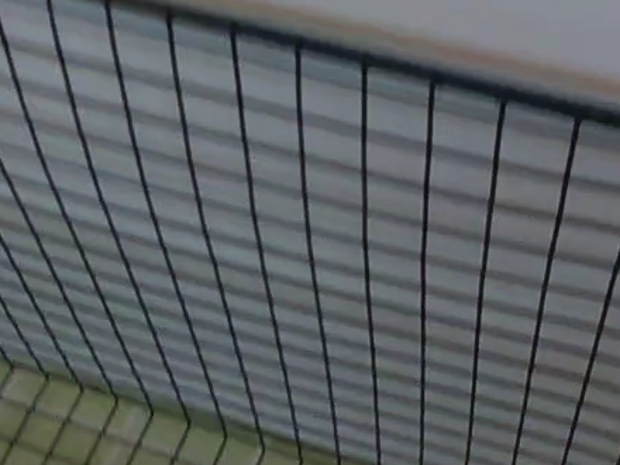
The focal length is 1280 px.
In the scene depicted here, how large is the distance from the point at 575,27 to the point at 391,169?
6.9 cm

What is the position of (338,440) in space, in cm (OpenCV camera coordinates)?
(1.0, 7.1, 43.4)

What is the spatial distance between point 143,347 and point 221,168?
0.126m

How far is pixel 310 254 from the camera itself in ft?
1.093

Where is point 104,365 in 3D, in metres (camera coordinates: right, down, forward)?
(-0.074, 0.048, 0.457)

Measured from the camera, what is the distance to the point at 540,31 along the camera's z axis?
243 mm

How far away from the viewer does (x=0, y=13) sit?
0.301 m

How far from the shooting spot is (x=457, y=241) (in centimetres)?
31.0

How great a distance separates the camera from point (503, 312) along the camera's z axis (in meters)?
0.327

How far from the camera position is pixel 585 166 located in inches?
10.70

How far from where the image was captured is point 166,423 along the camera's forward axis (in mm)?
463

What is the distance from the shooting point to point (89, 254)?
15.14 inches

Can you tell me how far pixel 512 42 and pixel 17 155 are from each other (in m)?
0.158

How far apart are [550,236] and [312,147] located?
5.9 centimetres

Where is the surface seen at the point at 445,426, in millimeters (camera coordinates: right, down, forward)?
(42, 60, 391)

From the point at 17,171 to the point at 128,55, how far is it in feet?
0.253

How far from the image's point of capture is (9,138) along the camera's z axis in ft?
1.134

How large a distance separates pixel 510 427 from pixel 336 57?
154mm
